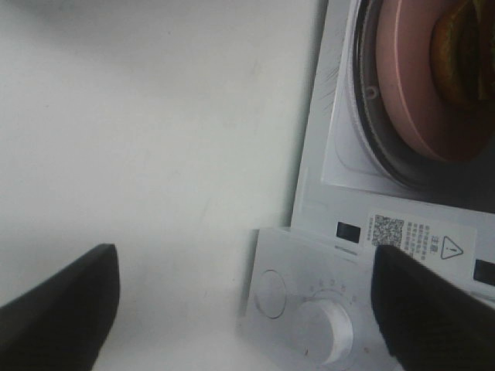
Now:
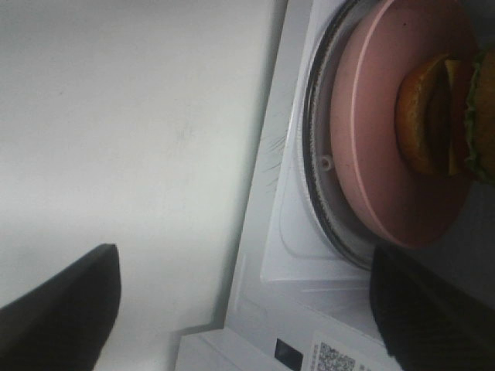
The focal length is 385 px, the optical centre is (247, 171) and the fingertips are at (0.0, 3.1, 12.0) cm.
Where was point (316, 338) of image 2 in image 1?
[371, 213]
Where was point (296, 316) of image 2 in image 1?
[354, 202]
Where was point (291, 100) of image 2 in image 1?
[343, 37]
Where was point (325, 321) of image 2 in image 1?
[378, 199]
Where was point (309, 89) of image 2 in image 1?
[358, 26]
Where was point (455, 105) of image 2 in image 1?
[483, 35]
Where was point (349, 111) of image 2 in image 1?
[393, 40]
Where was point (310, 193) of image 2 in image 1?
[360, 116]
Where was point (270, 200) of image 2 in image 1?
[327, 121]
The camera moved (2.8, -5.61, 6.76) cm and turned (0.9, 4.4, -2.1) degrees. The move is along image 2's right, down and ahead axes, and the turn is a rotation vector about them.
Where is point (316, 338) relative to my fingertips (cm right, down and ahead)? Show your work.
In image 1: (371, 213)
Lens distortion: small
Without the rotation = (371, 213) rotated by (-0.9, -4.4, 2.1) degrees = (338, 222)
Shift in y = 222 - 338 = -116 px
Pixels from centre = 222 - 171 = 51 px
Depth = (focal length * move down - pixels from centre * move ahead) / shift = (385 * (-5.61) - 51 * 6.76) / (-116) = (-2159.85 - 344.76) / (-116) = -2504.61 / (-116) = 21.6 cm
Right of the camera = (x - centre x) * depth / focal length = (316 - 247) * 21.6 / 385 = 3.9 cm
Down from the camera = (y - centre y) * depth / focal length = (338 - 171) * 21.6 / 385 = 9.4 cm
From the fingertips = (right, down, depth) - fingertips = (3.9, 9.4, 21.6) - (0.0, 3.1, 12.0) = (3.9, 6.3, 9.6) cm
Between the fingers? no
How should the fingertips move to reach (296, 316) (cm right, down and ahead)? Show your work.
In image 1: (354, 202)
Lens distortion: small
Without the rotation = (354, 202) rotated by (-0.9, -4.4, 2.1) degrees = (322, 211)
Shift in y = 211 - 316 = -105 px
Pixels from centre = 211 - 171 = 40 px
Depth = (focal length * move down - pixels from centre * move ahead) / shift = (385 * (-5.61) - 40 * 6.76) / (-105) = (-2159.85 - 270.4) / (-105) = -2430.25 / (-105) = 23.1 cm
Right of the camera = (x - centre x) * depth / focal length = (296 - 247) * 23.1 / 385 = 2.9 cm
Down from the camera = (y - centre y) * depth / focal length = (316 - 171) * 23.1 / 385 = 8.7 cm
From the fingertips = (right, down, depth) - fingertips = (2.9, 8.7, 23.1) - (0.0, 3.1, 12.0) = (2.9, 5.6, 11.1) cm
Between the fingers? no
